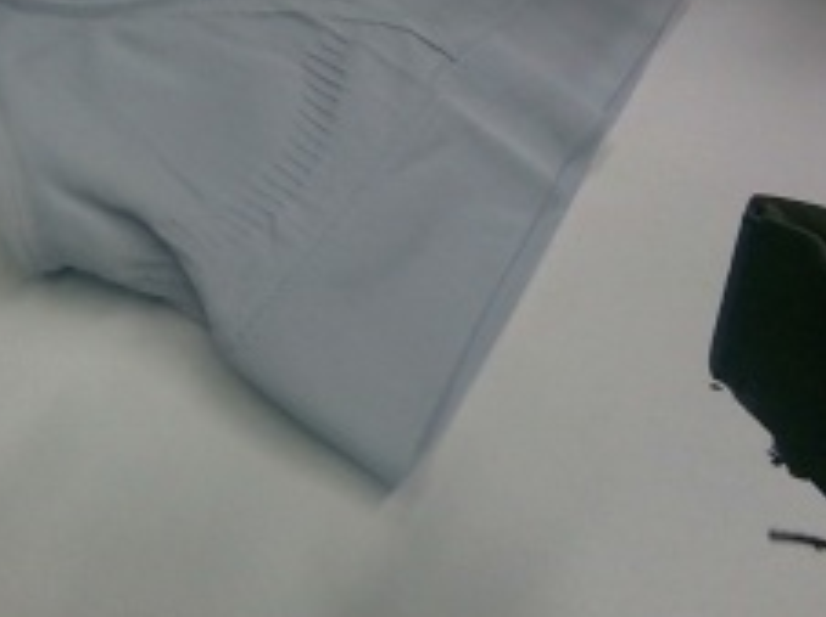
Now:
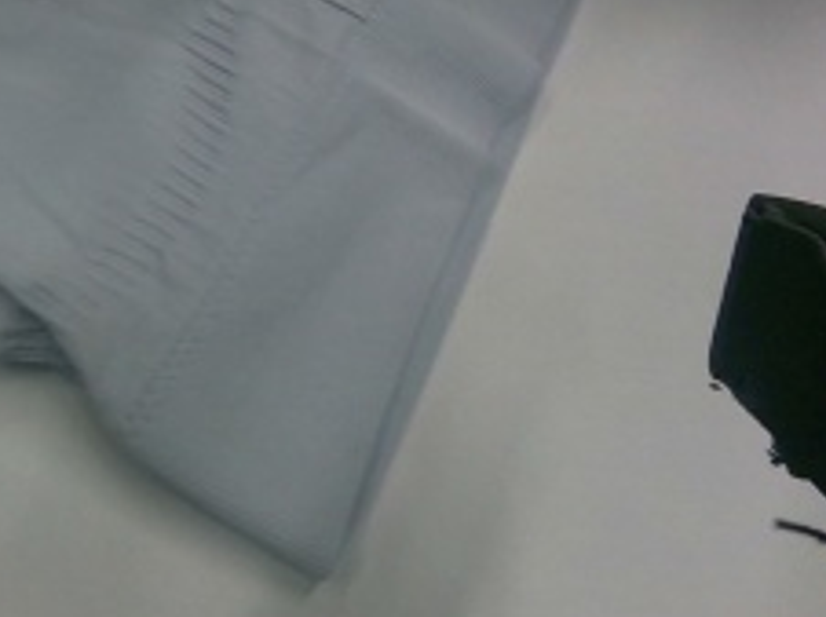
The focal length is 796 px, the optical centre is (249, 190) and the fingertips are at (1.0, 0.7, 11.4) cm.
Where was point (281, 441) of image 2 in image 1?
[364, 374]
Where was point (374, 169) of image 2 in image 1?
[456, 177]
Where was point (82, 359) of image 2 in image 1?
[203, 284]
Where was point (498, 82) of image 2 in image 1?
[567, 122]
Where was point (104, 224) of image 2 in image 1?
[226, 190]
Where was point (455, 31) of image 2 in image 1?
[531, 78]
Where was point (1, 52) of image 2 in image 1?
[151, 55]
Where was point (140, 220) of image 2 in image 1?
[257, 191]
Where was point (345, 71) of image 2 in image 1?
[436, 97]
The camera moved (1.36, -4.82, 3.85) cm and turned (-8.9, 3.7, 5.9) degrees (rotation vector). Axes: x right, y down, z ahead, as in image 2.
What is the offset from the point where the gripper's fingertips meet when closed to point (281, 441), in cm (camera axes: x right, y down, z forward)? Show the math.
Match in image 1: (364, 374)
Lens distortion: small
Without the rotation = (364, 374) rotated by (8.9, -3.7, -5.9) degrees = (321, 237)
Shift in y = 237 − 441 = -204 px
Pixels from centre = 237 − 190 = 47 px
Depth = (focal length × move down − pixels from centre × move ahead) ÷ shift = (796 × (-4.82) − 47 × 3.85) ÷ (-204) = (-3836.72 − 180.95) ÷ (-204) = -4017.67 ÷ (-204) = 19.7 cm
Right of the camera = (x − centre x) × depth ÷ focal length = (281 − 249) × 19.7 ÷ 796 = 0.8 cm
Down from the camera = (y − centre y) × depth ÷ focal length = (441 − 190) × 19.7 ÷ 796 = 6.2 cm
From the fingertips = (right, down, depth) − fingertips = (0.8, 6.2, 19.7) − (1.0, 0.7, 11.4) = (-0.2, 5.5, 8.3) cm
Between the fingers? no
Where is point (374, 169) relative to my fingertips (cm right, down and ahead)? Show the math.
Match in image 1: (456, 177)
Lens distortion: small
Without the rotation = (456, 177) rotated by (8.9, -3.7, -5.9) degrees = (396, 34)
Shift in y = 34 − 169 = -135 px
Pixels from centre = 34 − 190 = -156 px
Depth = (focal length × move down − pixels from centre × move ahead) ÷ shift = (796 × (-4.82) − (-156) × 3.85) ÷ (-135) = (-3836.72 − (-600.6)) ÷ (-135) = -3236.12 ÷ (-135) = 24.0 cm
Right of the camera = (x − centre x) × depth ÷ focal length = (374 − 249) × 24.0 ÷ 796 = 3.8 cm
Down from the camera = (y − centre y) × depth ÷ focal length = (169 − 190) × 24.0 ÷ 796 = -0.6 cm
From the fingertips = (right, down, depth) − fingertips = (3.8, -0.6, 24.0) − (1.0, 0.7, 11.4) = (2.8, -1.3, 12.6) cm
Between the fingers? no
